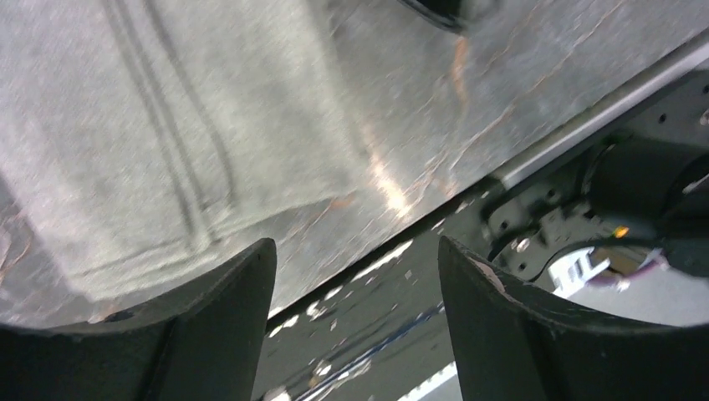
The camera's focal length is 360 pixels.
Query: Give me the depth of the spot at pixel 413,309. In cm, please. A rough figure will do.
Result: 26 cm.
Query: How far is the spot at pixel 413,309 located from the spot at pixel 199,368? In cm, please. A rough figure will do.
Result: 20 cm.
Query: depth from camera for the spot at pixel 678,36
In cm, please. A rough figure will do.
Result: 25 cm.
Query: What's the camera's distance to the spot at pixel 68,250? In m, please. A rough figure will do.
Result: 0.19 m.
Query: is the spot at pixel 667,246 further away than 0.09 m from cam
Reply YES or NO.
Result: YES.
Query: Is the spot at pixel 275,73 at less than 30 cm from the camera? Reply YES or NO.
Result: YES.
